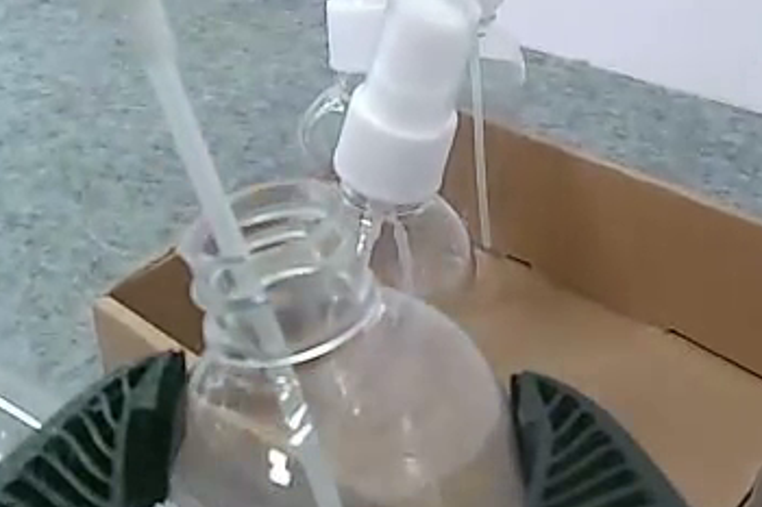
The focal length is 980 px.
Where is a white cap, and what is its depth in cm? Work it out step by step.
Pixel: (399, 122)
Edges: (366, 81), (454, 105)
Size in pixels = sqrt((454 - 366)^2 + (105 - 81)^2) = 91 px
Physical size: about 1.8 cm
Depth = focal length * physical size / size in pixels = 980 * 1.8 / 91 = 19.4 cm
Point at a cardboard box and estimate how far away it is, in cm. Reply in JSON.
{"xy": [708, 323], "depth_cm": 30.4}
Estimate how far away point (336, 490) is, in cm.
12.6
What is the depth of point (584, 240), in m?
0.325
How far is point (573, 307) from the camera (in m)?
0.332
